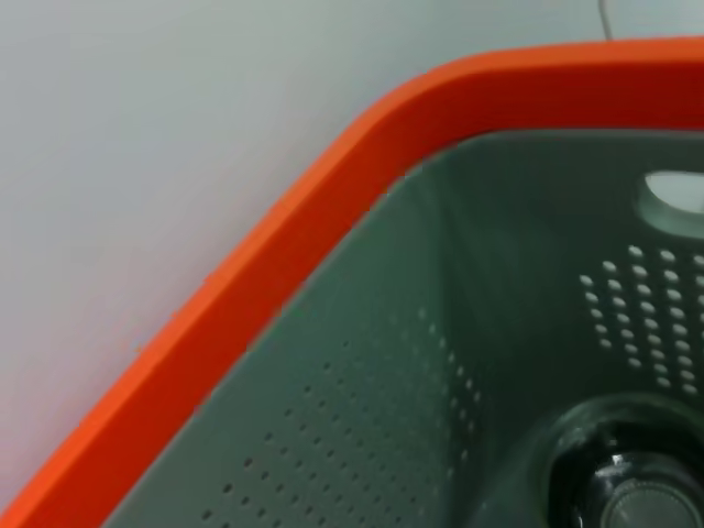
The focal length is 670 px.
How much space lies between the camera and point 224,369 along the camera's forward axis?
7.88 inches

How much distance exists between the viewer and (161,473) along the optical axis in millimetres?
193

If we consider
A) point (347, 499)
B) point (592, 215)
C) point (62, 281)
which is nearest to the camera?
point (62, 281)

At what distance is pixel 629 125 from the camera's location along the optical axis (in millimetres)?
180

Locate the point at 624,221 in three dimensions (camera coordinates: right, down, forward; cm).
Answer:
(8.6, -1.5, 20.8)

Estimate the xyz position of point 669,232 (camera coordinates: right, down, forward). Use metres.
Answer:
(0.097, -0.011, 0.203)

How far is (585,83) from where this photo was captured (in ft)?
0.58

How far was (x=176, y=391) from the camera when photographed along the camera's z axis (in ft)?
0.62

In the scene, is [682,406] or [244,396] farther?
[682,406]

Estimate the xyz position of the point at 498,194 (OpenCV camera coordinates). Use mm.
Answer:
(52, -25, 227)

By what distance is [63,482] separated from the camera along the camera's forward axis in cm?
17.6

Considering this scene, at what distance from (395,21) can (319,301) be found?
106 mm

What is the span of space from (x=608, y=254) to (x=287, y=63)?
0.12m

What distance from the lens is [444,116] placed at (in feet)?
0.69

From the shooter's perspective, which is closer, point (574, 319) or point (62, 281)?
point (62, 281)

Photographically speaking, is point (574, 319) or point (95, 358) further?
point (574, 319)

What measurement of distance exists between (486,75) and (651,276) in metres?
0.09

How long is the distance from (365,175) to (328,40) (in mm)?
49

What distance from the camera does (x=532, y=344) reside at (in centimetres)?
26.6

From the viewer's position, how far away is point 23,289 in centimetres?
17.5

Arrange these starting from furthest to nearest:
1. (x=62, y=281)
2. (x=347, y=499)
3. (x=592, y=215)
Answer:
(x=347, y=499) > (x=592, y=215) > (x=62, y=281)

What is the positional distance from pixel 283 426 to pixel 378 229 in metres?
0.07

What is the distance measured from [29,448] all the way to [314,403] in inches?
3.44
